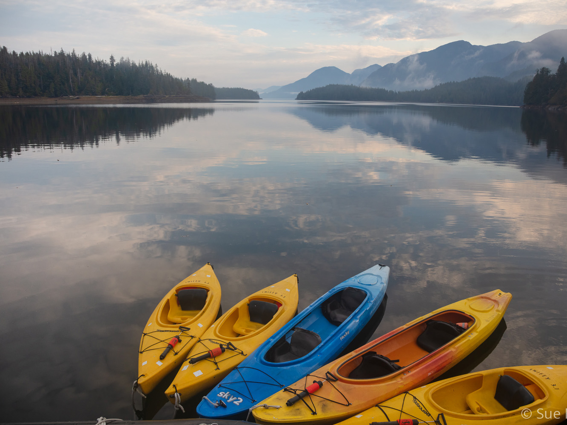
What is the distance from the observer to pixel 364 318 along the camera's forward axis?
333 inches

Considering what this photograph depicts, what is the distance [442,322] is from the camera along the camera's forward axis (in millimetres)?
8106

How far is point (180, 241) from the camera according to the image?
13250mm

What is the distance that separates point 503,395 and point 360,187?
15.1m

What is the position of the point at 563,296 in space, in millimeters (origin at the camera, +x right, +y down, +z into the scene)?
(8118, 2449, 9960)

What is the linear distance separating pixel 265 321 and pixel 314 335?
1646 mm

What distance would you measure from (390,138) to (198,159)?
25.1 metres

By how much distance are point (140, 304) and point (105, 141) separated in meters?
33.5

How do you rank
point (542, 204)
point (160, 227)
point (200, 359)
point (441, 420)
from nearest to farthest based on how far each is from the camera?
point (441, 420)
point (200, 359)
point (160, 227)
point (542, 204)

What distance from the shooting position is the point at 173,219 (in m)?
15.3

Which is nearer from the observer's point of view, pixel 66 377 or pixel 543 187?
pixel 66 377

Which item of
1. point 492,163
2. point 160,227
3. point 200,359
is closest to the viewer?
point 200,359

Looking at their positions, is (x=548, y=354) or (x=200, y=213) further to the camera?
(x=200, y=213)

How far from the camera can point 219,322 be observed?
8063 mm

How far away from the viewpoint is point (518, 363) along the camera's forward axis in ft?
25.2

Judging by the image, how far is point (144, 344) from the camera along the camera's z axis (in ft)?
24.3

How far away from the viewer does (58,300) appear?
31.6ft

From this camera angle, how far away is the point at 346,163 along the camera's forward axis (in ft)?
89.3

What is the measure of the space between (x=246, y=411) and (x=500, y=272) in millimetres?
9440

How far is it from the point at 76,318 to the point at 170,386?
4053mm

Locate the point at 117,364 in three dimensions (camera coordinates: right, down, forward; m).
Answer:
(-3.54, 3.24, 7.47)

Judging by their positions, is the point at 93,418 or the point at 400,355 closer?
the point at 93,418

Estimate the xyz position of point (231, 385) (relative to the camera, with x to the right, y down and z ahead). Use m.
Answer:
(-0.96, 3.18, 6.41)
